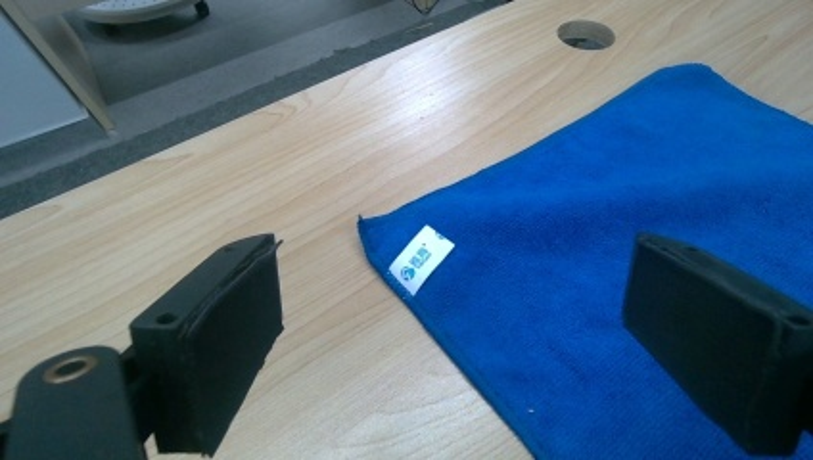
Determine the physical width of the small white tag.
1.9 centimetres, roughly.
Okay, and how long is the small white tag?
3.4 centimetres, roughly.
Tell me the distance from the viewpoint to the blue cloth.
The camera is 26.7 centimetres from the blue cloth.
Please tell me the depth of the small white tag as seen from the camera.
22.8 centimetres from the camera.
